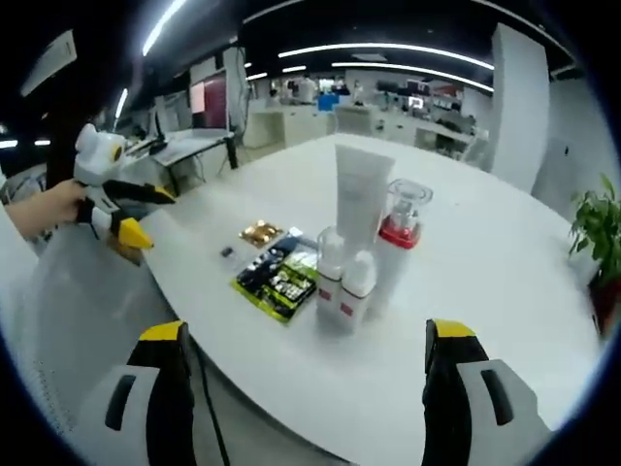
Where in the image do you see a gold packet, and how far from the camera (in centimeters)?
(260,233), 39.0 centimeters

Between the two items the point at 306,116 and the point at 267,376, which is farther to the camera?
the point at 306,116

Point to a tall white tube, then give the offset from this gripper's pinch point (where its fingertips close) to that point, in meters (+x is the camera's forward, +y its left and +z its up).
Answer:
(361, 199), offset (0.066, -0.041, 0.089)

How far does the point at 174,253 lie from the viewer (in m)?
0.348

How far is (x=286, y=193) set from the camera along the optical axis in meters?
0.515

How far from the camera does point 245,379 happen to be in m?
0.181

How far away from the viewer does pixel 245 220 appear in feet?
1.402

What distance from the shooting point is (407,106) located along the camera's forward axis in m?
3.588

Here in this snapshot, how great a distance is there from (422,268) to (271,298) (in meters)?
0.243

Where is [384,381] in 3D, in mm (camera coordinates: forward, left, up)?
(172, -86, -163)

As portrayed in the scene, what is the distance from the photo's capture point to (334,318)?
22.9 cm

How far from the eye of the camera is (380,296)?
21.9 cm

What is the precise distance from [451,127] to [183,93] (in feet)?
16.570

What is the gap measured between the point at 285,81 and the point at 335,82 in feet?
3.904

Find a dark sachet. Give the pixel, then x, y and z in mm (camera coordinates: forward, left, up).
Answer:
(279, 278), at (296, 40, -65)

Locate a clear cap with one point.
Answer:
(410, 191)

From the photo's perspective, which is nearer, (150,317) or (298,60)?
(150,317)

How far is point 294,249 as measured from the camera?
345 millimetres

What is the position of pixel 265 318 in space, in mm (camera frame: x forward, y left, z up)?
(247, 54, -110)

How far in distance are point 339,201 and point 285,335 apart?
0.557 ft

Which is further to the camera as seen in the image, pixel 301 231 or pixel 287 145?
pixel 287 145
